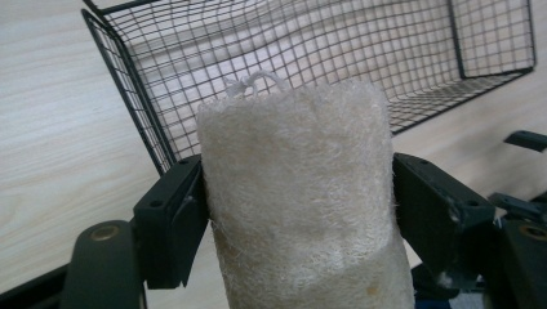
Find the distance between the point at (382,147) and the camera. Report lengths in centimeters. The depth is 7.9 cm.
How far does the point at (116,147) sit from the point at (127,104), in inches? Somewhere around 3.6 in.
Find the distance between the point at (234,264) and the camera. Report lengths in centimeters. I'd estimate 8.2 cm.
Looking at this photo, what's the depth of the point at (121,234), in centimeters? The depth is 6.4 cm.
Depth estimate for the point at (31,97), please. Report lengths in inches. It's about 8.6 in away.
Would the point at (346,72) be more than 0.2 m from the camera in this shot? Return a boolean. true
